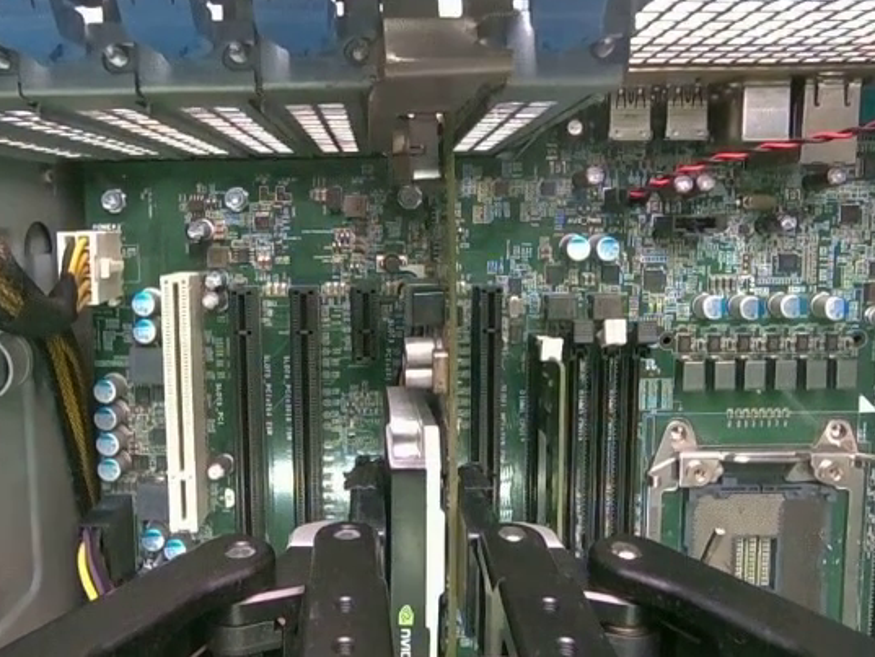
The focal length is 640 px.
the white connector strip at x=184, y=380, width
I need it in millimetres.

Best guess: 13 mm.

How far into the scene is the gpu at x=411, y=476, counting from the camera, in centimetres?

It's about 13.2 cm away.

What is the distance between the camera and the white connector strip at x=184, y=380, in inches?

It's about 8.2 in away.

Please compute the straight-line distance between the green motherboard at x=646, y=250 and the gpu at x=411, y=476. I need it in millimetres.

~129 mm

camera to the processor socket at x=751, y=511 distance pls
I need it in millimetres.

I'd estimate 222 mm.

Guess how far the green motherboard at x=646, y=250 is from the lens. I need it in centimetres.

Roughly 21.7 cm from the viewpoint.

